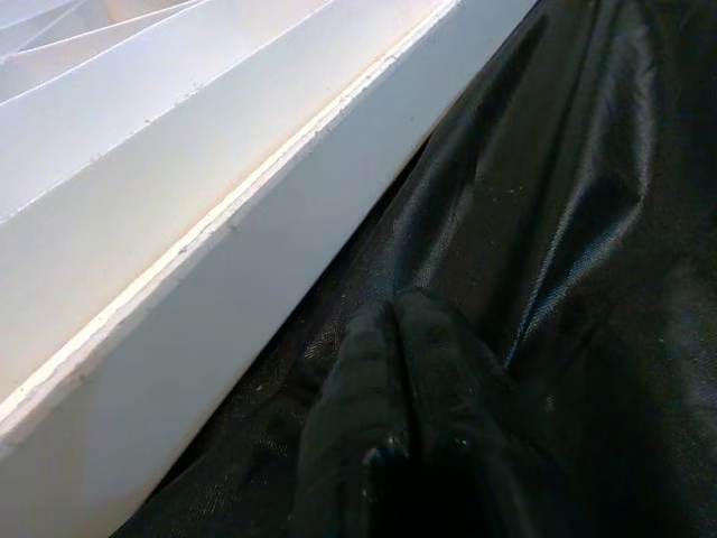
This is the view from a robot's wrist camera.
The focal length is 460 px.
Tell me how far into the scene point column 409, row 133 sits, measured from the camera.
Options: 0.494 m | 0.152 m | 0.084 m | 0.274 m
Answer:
0.152 m
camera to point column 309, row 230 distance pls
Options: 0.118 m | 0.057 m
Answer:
0.118 m
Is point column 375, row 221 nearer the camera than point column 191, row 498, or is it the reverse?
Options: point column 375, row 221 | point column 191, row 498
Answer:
point column 191, row 498
